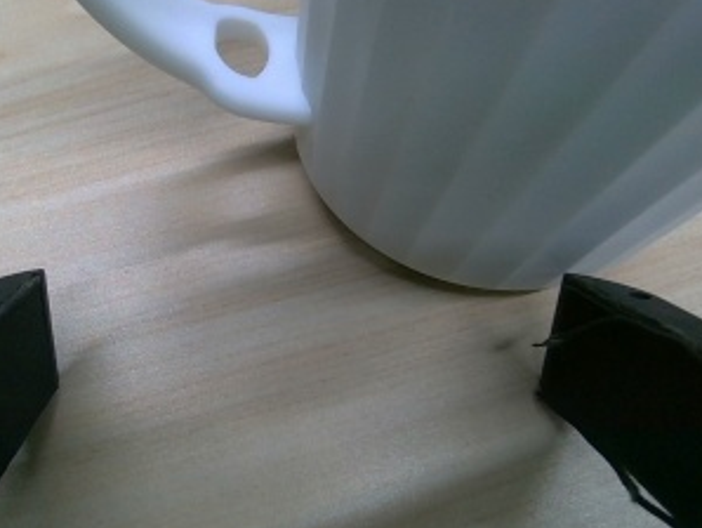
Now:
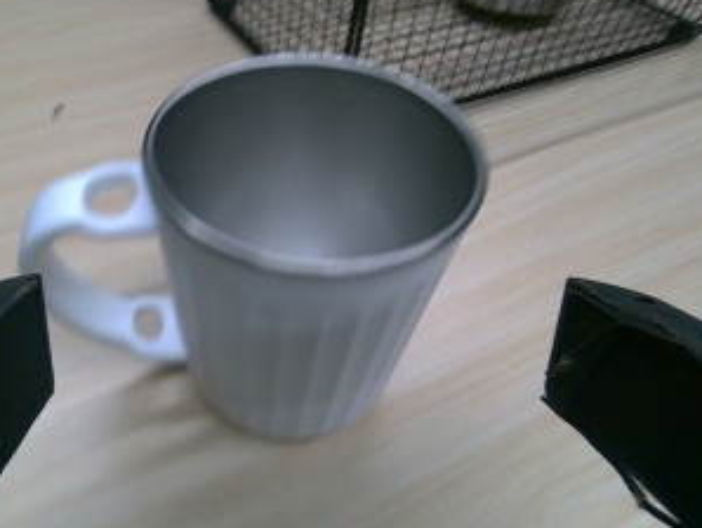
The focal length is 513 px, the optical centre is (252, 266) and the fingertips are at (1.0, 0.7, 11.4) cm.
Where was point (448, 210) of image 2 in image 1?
out of view
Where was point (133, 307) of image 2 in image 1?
[215, 16]
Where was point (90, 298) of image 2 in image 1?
out of view
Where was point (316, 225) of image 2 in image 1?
out of view
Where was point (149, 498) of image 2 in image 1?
[214, 355]
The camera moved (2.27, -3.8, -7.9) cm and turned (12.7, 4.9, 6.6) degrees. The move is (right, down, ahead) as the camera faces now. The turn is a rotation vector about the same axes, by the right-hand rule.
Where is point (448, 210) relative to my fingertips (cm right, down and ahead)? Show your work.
Same point in image 1: out of view, so can't triangulate
Depth by eye ≈ 14.3 cm
Right of the camera = (x − centre x) × depth / focal length = (448 − 252) × 14.3 / 513 = 5.5 cm
Down from the camera = (y − centre y) × depth / focal length = (210 − 266) × 14.3 / 513 = -1.6 cm
From the fingertips = (right, down, depth) − fingertips = (5.5, -1.6, 14.3) − (1.0, 0.7, 11.4) = (4.5, -2.3, 2.9) cm
Between the fingers? no
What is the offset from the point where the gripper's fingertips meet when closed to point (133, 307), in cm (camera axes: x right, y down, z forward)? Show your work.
Same point in image 1: (215, 16)
Lens distortion: small
Without the rotation = (215, 16) rotated by (-12.7, -4.9, -6.6) degrees = (154, 151)
Parallax in y = 151 − 307 = -156 px
Pixels from centre = 151 − 266 = -115 px
Depth = (focal length × move down − pixels from centre × move ahead) / parallax = (513 × (-3.8) − (-115) × (-7.9)) / (-156) = (-1949.4 − 908.5) / (-156) = -2857.9 / (-156) = 18.3 cm
Right of the camera = (x − centre x) × depth / focal length = (133 − 252) × 18.3 / 513 = -4.2 cm
Down from the camera = (y − centre y) × depth / focal length = (307 − 266) × 18.3 / 513 = 1.5 cm
From the fingertips = (right, down, depth) − fingertips = (-4.2, 1.5, 18.3) − (1.0, 0.7, 11.4) = (-5.2, 0.8, 6.9) cm
Between the fingers? no
